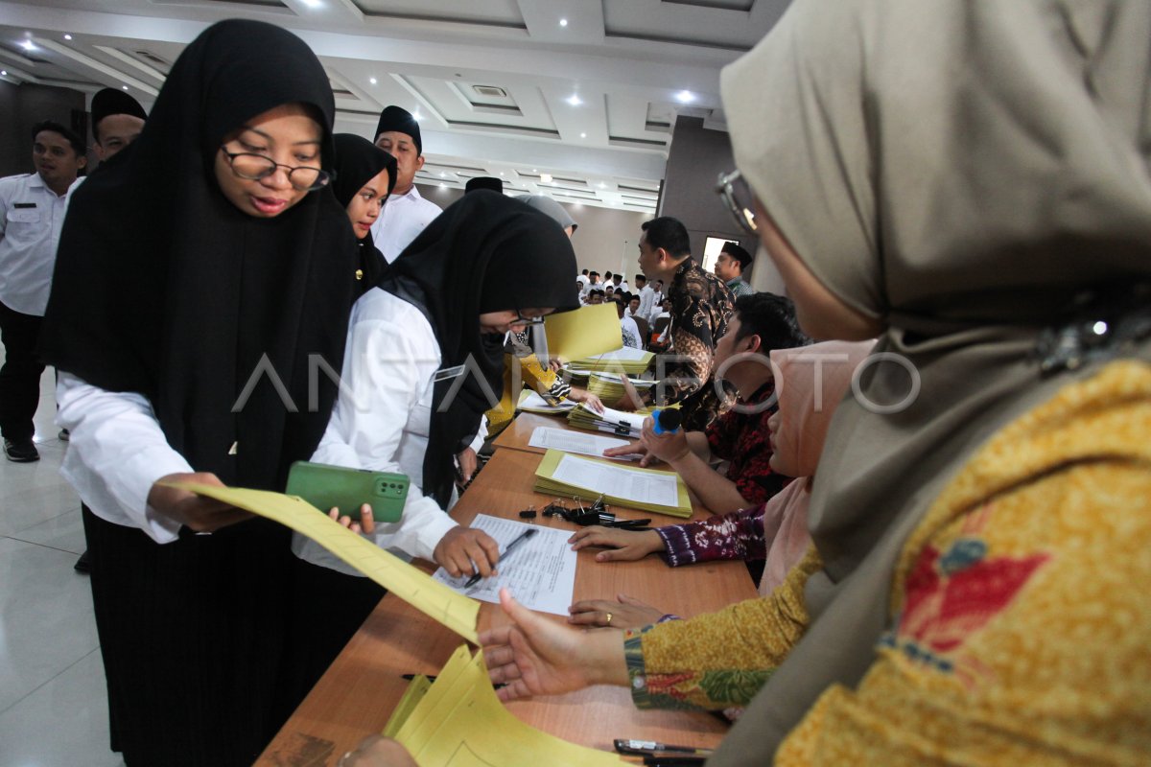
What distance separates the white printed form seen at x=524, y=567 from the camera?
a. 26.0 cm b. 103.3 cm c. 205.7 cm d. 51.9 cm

b

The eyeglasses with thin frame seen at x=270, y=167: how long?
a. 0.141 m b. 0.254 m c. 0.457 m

a

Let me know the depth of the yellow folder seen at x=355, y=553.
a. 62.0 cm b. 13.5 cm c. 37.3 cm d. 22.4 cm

a

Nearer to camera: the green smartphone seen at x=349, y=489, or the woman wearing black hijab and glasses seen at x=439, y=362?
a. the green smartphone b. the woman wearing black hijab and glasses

a

